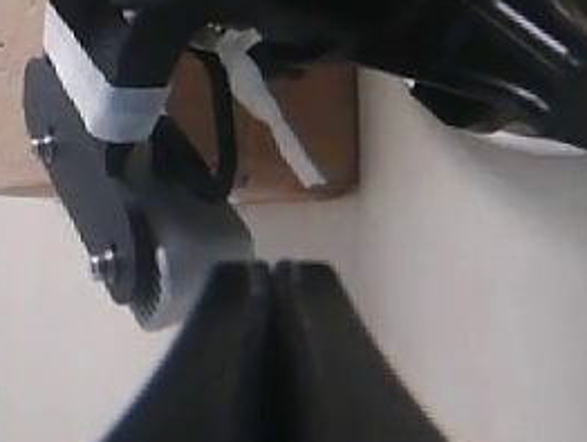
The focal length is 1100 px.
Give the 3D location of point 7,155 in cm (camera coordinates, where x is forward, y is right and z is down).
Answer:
(42.3, -11.0, -2.5)

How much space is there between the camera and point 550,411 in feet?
1.150

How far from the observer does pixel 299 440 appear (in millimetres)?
87

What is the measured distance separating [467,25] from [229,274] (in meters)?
0.123

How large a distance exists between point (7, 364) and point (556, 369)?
0.429 metres

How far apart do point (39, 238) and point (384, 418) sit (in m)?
0.589

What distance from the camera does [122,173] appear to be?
25.4cm

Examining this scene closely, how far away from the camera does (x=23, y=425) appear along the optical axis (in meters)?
0.671

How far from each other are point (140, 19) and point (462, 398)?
207mm

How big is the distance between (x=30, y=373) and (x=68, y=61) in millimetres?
445

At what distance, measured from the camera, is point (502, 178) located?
14.25 inches

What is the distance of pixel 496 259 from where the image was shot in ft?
1.200

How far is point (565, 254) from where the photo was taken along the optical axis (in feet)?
1.126

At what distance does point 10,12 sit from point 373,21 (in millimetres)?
240

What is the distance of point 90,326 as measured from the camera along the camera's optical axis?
601 mm

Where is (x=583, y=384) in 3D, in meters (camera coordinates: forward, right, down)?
(0.340, 0.085, 0.047)

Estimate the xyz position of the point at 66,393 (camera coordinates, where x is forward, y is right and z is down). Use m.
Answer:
(0.624, -0.124, 0.092)

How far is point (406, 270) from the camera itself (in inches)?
15.76
